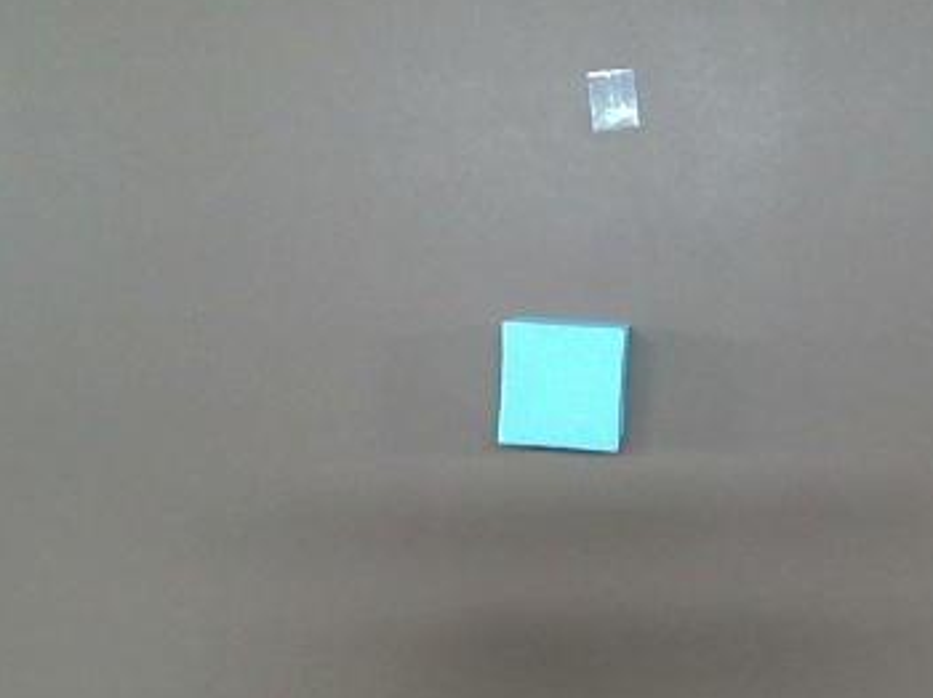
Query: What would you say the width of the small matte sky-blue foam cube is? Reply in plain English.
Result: The estimated width of the small matte sky-blue foam cube is 0.060 m.
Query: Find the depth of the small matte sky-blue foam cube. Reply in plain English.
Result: From the viewpoint of this photo, the small matte sky-blue foam cube is 0.503 m away.
